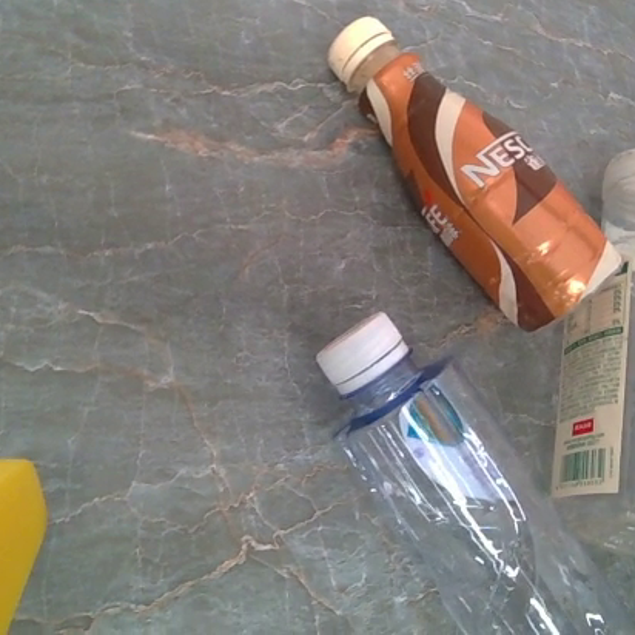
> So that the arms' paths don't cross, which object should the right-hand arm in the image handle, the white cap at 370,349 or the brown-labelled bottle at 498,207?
the brown-labelled bottle
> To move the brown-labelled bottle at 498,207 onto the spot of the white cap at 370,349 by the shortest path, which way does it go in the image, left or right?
left
